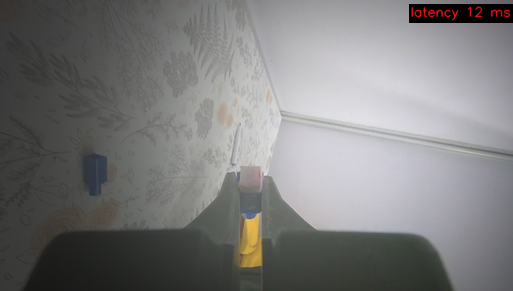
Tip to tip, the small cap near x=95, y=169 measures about 3.5 centimeters.
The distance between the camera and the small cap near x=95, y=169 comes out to 20.3 centimeters.
